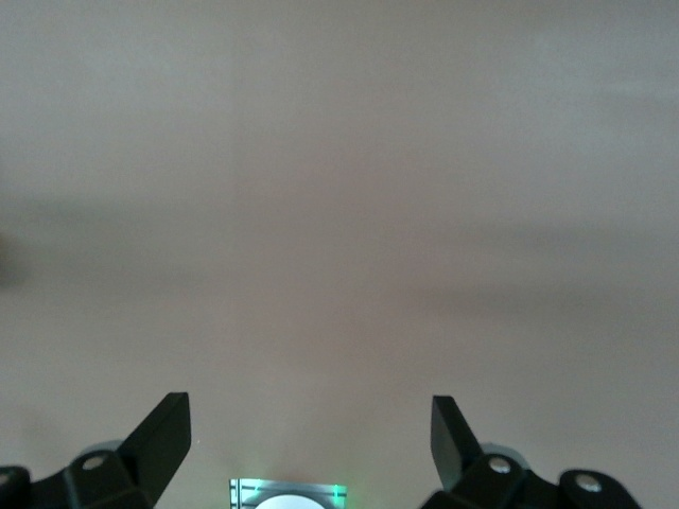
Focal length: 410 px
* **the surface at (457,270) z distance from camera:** 56 cm
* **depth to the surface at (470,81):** 49 cm
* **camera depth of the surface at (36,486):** 10 cm
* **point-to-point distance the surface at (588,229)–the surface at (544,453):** 37 cm
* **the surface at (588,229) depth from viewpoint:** 54 cm
